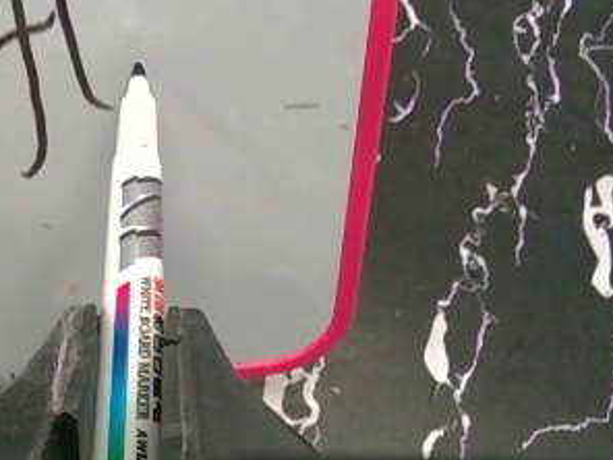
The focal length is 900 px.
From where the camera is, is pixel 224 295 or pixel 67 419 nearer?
pixel 67 419

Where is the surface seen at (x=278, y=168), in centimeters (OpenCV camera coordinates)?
(-0.8, -1.6, 23.1)

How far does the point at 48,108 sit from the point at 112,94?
0.015 m

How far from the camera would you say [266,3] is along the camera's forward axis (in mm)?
198

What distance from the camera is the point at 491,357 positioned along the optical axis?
322mm

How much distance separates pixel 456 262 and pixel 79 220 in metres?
0.157

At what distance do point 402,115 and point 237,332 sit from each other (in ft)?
0.447

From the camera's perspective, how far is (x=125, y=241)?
0.151 meters

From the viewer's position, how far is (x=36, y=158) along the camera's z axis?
21.1 cm

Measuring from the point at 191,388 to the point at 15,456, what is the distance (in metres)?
0.026

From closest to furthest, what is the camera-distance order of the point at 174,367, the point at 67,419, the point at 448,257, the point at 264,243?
the point at 67,419 → the point at 174,367 → the point at 264,243 → the point at 448,257

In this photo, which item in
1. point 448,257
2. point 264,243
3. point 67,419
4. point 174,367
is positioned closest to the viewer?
point 67,419

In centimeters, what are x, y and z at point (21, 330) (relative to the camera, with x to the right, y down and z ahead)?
(-8.2, 2.9, 24.9)

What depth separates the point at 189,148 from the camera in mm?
220

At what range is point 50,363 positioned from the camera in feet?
0.359

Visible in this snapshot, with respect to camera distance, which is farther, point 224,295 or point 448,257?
point 448,257

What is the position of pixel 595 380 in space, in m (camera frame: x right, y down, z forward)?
(0.097, 0.052, 0.325)

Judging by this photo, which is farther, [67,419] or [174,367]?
[174,367]

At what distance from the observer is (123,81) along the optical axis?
203 millimetres

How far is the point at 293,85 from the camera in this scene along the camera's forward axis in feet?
0.705

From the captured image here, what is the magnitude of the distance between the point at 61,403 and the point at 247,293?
163mm

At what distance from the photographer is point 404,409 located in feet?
1.012

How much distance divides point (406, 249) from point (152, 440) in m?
0.255
